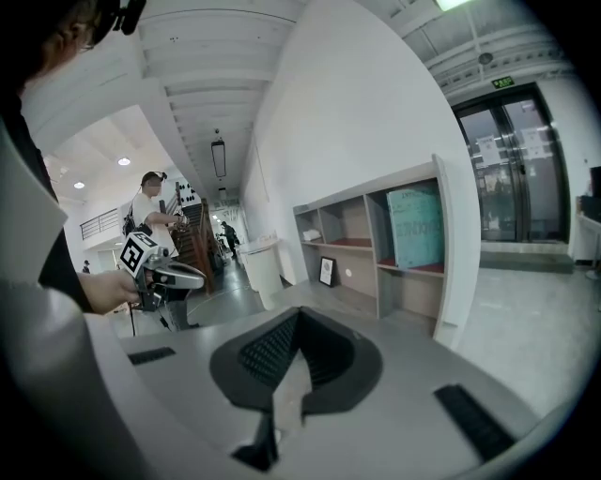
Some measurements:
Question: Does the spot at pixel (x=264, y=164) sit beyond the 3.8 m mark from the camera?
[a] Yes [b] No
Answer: b

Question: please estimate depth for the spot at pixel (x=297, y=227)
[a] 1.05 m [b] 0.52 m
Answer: a

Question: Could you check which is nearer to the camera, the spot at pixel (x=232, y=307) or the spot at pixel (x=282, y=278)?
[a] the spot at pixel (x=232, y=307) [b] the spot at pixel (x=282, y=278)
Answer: a

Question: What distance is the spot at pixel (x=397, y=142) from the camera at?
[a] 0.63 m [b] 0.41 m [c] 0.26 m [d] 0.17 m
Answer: b

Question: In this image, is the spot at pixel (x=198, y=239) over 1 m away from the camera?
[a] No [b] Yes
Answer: b

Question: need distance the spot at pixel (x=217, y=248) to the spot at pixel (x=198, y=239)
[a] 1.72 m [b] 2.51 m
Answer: a

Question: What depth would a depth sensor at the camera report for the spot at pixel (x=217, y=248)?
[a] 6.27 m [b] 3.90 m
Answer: b

